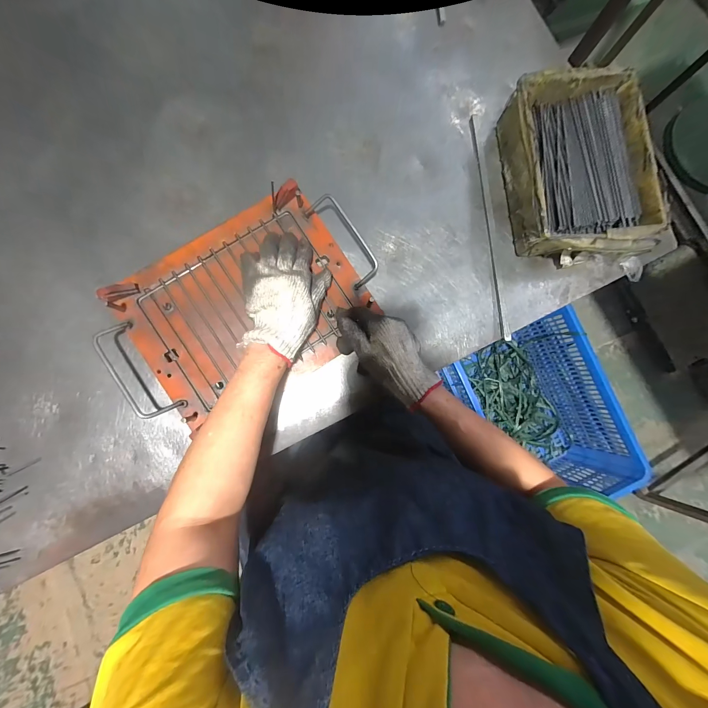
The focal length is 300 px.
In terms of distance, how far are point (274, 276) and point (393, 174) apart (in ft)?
0.864

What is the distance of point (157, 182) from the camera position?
447 millimetres

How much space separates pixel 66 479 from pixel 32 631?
121.9cm

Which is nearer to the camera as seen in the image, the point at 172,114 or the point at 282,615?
the point at 282,615

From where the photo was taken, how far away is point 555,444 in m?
1.149

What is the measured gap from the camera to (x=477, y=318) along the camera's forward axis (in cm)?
46.1

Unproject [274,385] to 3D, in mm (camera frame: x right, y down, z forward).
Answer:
(-92, 36, 349)

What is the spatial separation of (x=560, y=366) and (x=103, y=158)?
1.261m

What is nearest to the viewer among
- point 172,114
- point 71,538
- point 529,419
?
point 71,538

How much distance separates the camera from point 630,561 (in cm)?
22.3

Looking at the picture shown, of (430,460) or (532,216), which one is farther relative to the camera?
(532,216)

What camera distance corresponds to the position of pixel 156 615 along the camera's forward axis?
20.3 cm

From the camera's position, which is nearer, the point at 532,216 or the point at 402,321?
the point at 402,321

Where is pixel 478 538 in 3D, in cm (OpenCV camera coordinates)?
(9.4, 14.0, 23.0)

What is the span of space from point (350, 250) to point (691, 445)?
59.50 inches

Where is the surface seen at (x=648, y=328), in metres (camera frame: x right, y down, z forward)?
(1.187, -0.105, 1.224)

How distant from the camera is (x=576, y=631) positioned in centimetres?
16.5

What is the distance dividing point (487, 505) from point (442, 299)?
28.9cm

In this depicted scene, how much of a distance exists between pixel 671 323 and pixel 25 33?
1.981m

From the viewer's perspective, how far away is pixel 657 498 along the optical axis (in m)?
1.009

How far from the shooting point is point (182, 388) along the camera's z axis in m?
0.410

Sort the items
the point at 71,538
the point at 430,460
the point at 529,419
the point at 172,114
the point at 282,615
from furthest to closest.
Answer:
the point at 529,419, the point at 172,114, the point at 71,538, the point at 430,460, the point at 282,615

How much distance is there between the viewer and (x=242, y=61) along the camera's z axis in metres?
0.484
